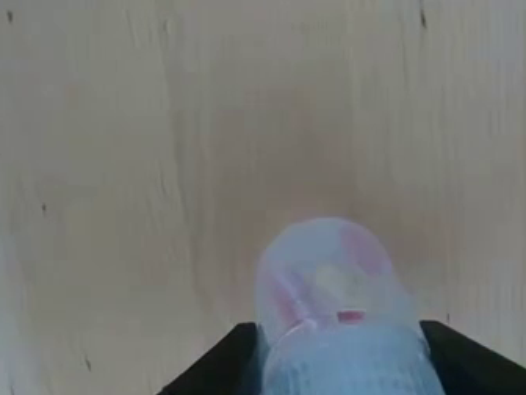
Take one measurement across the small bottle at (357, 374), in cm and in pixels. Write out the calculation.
True span ≈ 2.9 cm
Edges: (264, 379), (433, 370)
Span in the image = √((433 − 264)² + (379 − 370)²) = 169 px
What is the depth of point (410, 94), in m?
0.132
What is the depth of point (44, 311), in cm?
14.3
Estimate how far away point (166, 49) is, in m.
0.128
